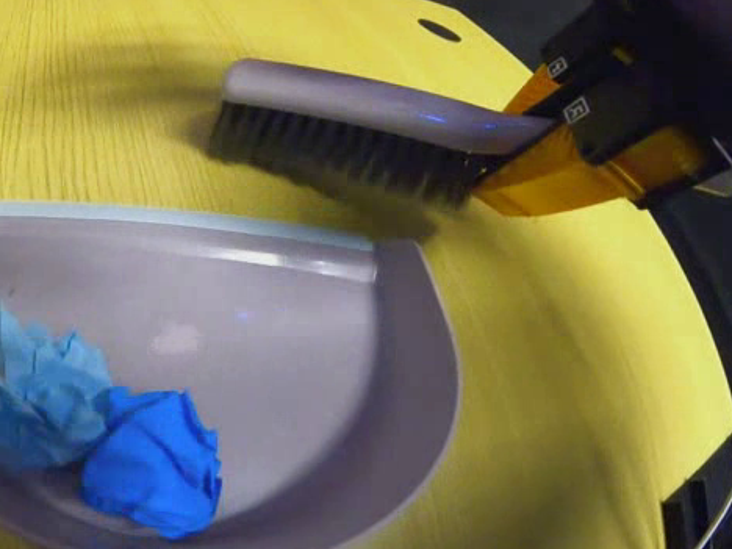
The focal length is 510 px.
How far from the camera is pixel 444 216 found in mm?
311

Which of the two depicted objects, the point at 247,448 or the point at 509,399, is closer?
the point at 247,448

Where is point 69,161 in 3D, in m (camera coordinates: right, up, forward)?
(-0.134, 0.069, 0.206)

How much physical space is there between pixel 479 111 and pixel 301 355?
0.480ft

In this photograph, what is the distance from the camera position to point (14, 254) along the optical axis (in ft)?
0.52

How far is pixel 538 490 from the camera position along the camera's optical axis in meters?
0.23

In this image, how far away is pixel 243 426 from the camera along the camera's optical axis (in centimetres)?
16.9

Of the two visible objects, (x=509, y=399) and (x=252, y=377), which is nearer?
(x=252, y=377)

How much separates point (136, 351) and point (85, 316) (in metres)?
0.03

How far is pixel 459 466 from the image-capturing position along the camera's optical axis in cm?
21.7

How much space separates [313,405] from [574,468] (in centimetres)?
17.7

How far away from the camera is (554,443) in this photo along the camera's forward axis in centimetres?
25.8

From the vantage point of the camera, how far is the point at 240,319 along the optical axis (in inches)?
7.54

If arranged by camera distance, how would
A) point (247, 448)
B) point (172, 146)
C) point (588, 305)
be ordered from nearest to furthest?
1. point (247, 448)
2. point (172, 146)
3. point (588, 305)

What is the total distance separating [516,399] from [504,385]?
12 millimetres

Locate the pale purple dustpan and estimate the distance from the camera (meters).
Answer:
(291, 344), 0.195 meters

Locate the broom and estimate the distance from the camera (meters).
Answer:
[362,133], 0.231 meters

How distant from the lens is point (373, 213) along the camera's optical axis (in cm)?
28.0

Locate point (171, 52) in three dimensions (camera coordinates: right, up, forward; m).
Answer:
(-0.113, 0.180, 0.297)
